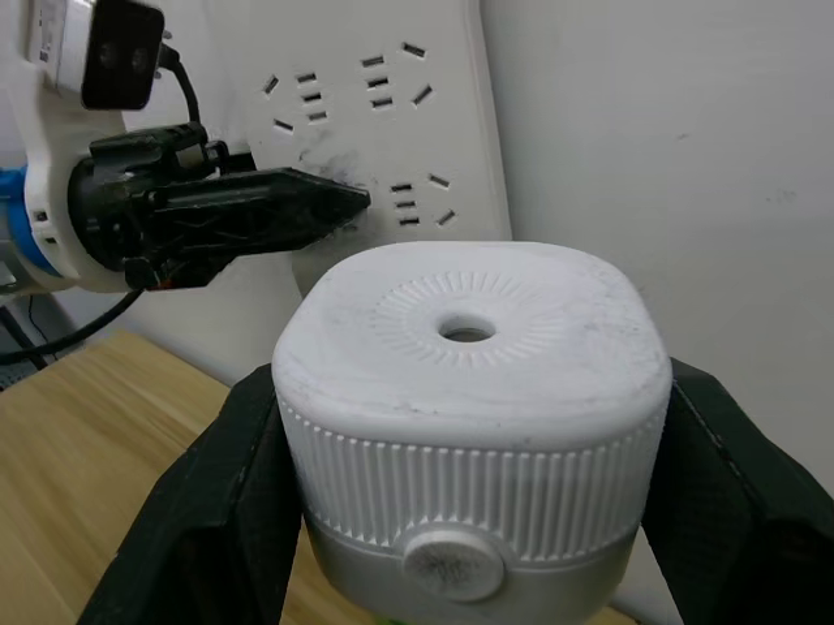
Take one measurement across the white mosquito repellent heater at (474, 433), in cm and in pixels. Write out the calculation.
True span ≈ 4.9 cm
Endpoints: (287, 433), (660, 433)
Span in pixels = 660 - 287 = 373 px
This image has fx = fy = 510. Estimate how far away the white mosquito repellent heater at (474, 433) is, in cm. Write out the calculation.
Depth = focal length * true span / span in pixels = 510 * 4.9 / 373 = 6.7 cm
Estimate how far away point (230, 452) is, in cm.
6.7
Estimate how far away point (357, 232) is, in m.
0.217
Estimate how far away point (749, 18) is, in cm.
14.5
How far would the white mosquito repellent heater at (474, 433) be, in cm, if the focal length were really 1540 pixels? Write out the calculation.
Depth = focal length * true span / span in pixels = 1540 * 4.9 / 373 = 20.2 cm
